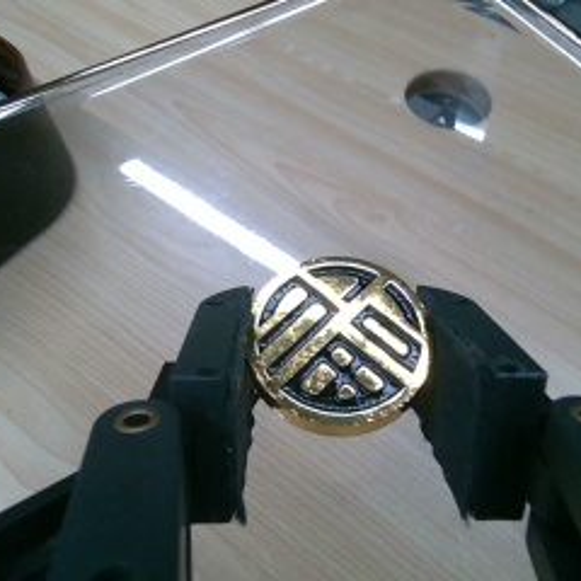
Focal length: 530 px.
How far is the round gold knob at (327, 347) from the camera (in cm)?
8.7
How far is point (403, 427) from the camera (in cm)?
21.3
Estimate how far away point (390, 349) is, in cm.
8.7
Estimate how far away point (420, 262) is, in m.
0.251
